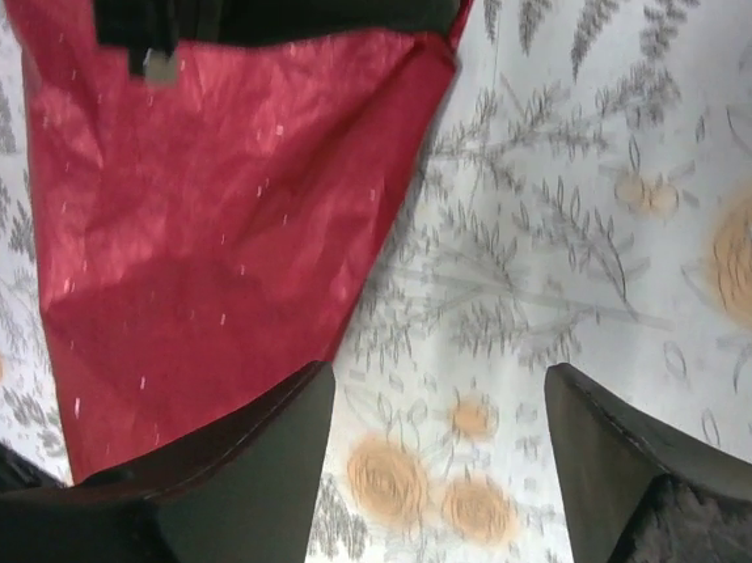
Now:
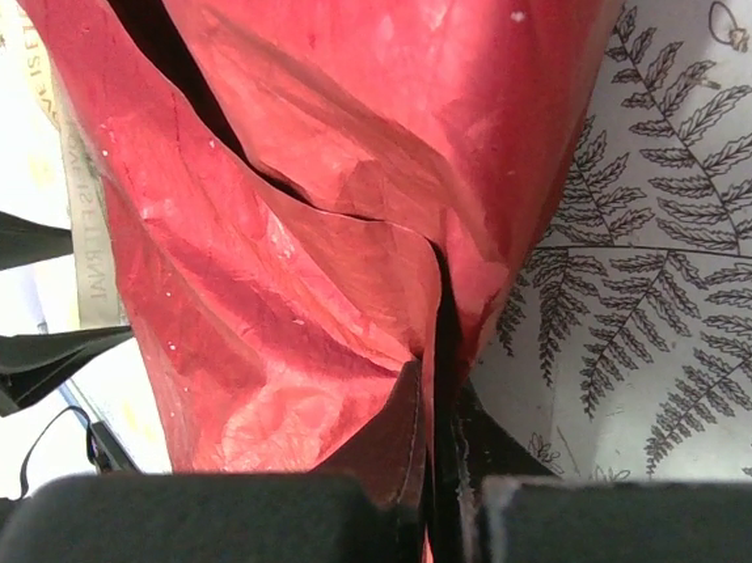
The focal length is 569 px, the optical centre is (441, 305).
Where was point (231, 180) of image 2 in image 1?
out of view
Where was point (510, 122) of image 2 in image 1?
out of view
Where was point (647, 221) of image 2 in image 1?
out of view
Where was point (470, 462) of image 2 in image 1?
on the gripper
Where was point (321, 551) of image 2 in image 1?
on the gripper
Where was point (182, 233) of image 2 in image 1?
out of view
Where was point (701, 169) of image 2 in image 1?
out of view
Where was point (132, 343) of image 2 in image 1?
out of view
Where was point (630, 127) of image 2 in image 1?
out of view
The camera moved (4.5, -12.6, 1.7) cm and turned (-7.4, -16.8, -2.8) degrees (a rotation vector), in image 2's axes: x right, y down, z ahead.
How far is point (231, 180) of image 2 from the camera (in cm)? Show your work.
In image 1: out of view, so can't triangulate
Estimated depth ≈ 16.8 cm
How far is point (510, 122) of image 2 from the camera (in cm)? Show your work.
In image 1: out of view, so can't triangulate
Estimated depth ≈ 9.1 cm
